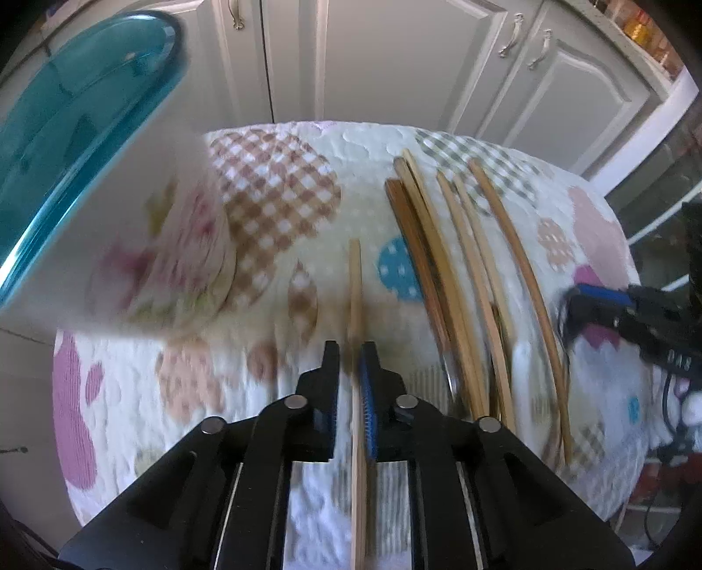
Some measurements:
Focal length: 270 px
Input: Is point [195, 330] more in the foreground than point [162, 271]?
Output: no
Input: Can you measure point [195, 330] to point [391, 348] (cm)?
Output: around 10.6 cm
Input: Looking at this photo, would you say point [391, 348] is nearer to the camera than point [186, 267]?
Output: no
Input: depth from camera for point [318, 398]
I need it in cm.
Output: around 8.3 cm
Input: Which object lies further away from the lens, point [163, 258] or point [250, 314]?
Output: point [250, 314]
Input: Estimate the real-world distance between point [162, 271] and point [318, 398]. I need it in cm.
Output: around 6.6 cm
